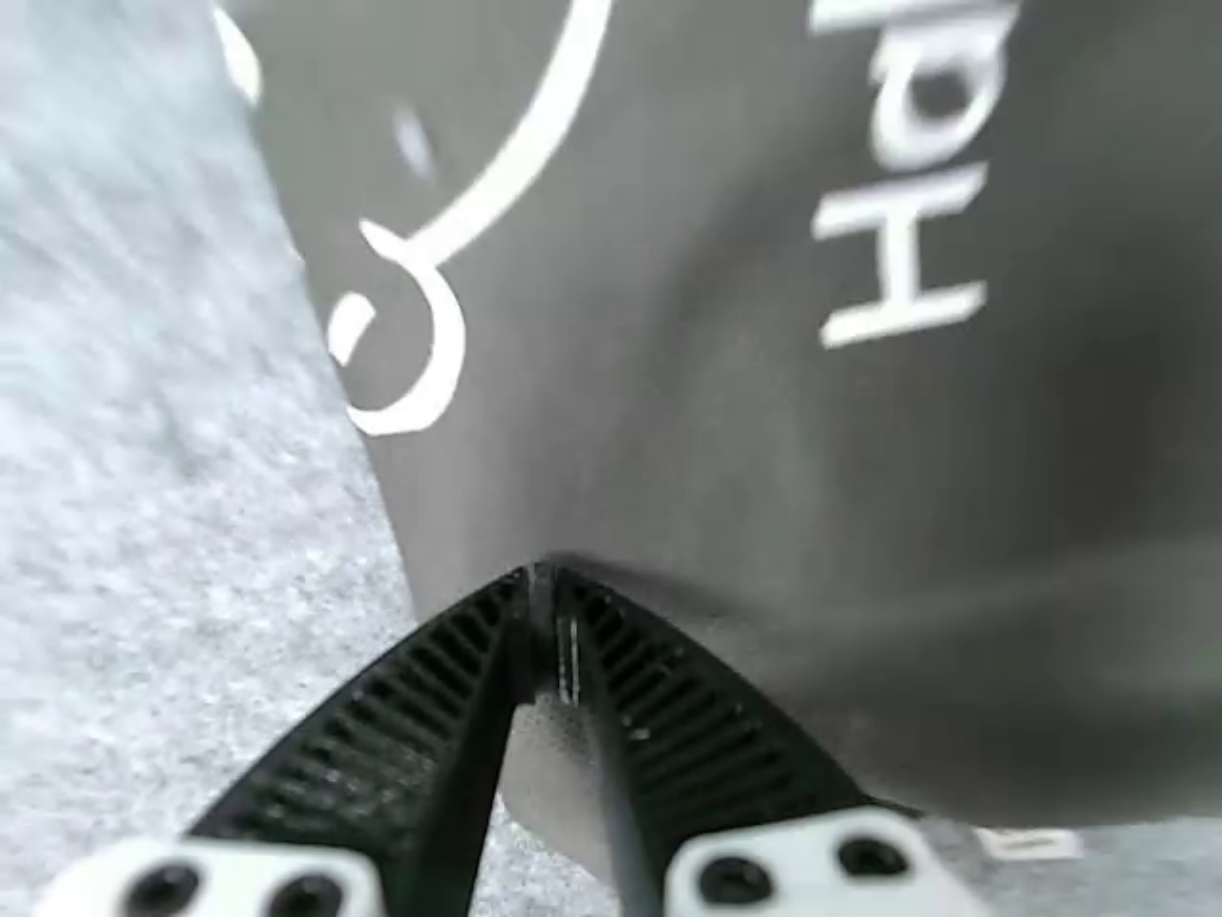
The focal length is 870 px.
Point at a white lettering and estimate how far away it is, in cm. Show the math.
Pixel: (888, 209)
Edge pixels: (890, 183), (919, 329)
Span in pixels = √((919 - 890)² + (329 - 183)²) = 149 px
Real span ≈ 2.0 cm
Distance from the camera = focal length × real span / span in pixels = 870 × 2.0 / 149 = 11.7 cm
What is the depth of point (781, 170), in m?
0.108
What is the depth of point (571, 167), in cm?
11.0
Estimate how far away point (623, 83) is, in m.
0.105
